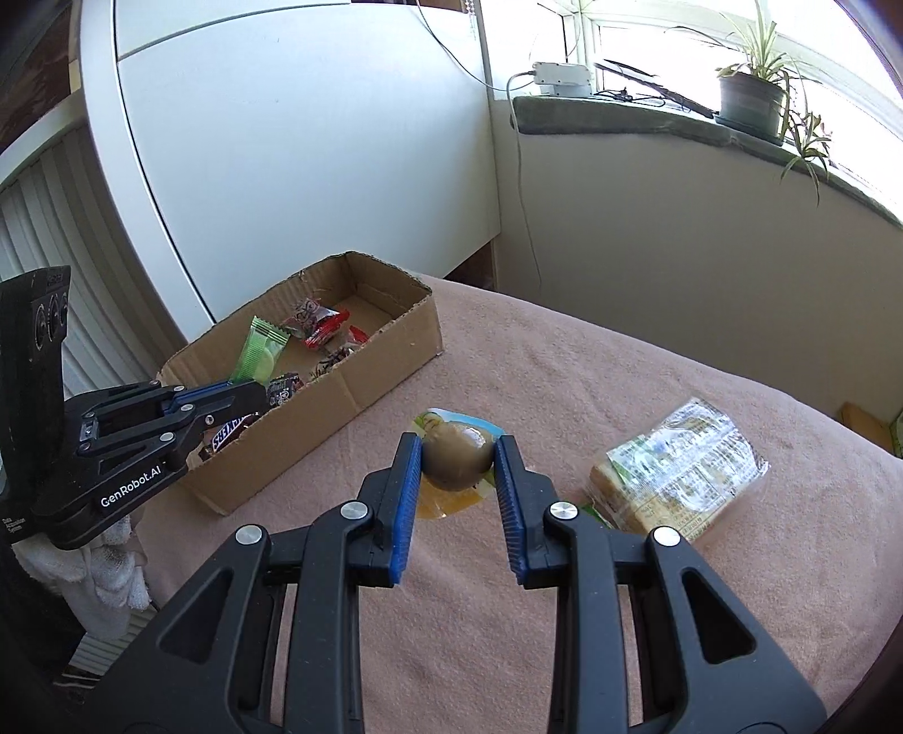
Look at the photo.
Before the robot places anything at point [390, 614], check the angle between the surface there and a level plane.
0°.
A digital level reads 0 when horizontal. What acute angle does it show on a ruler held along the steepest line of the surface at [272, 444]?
83°.
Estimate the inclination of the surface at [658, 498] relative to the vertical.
76°.
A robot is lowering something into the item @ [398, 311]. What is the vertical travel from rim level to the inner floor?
5.6 cm.
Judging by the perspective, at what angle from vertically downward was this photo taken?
45°.
